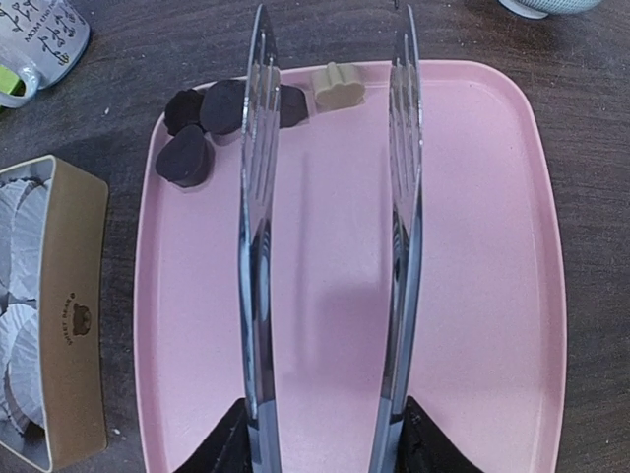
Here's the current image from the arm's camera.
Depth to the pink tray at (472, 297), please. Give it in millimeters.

Close to 147 millimeters.

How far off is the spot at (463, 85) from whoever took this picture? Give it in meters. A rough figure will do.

Estimated at 0.17 meters.

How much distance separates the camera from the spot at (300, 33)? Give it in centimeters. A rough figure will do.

Around 20 centimeters.

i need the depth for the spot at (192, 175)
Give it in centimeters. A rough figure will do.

Around 16 centimeters.

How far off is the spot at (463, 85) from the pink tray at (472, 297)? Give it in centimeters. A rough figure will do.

Roughly 12 centimeters.

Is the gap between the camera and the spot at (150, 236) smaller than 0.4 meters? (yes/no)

Yes

